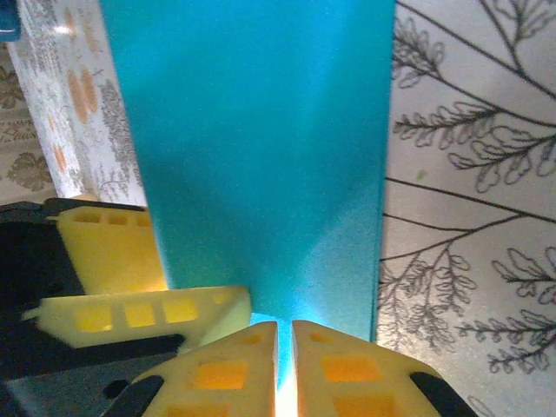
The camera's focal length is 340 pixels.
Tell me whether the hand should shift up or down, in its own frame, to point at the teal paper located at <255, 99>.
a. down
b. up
b.
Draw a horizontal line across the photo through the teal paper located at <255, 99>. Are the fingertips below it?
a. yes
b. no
a.
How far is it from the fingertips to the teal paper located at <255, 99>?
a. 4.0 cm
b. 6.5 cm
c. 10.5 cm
b.
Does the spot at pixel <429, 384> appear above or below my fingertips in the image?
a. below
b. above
a.
